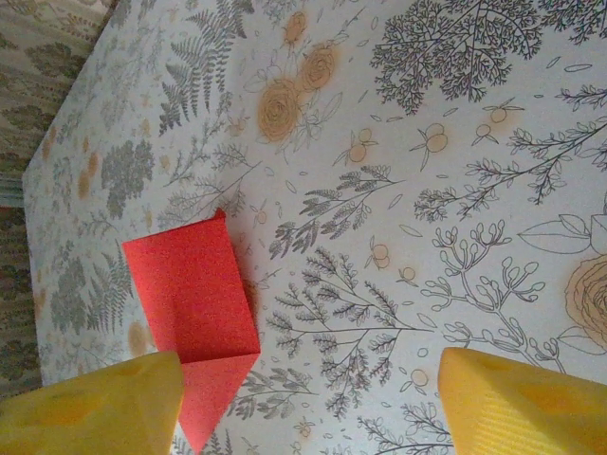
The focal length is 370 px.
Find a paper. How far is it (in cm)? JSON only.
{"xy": [193, 303], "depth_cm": 27.5}
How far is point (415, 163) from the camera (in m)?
0.198
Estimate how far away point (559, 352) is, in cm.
15.6
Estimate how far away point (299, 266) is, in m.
0.250
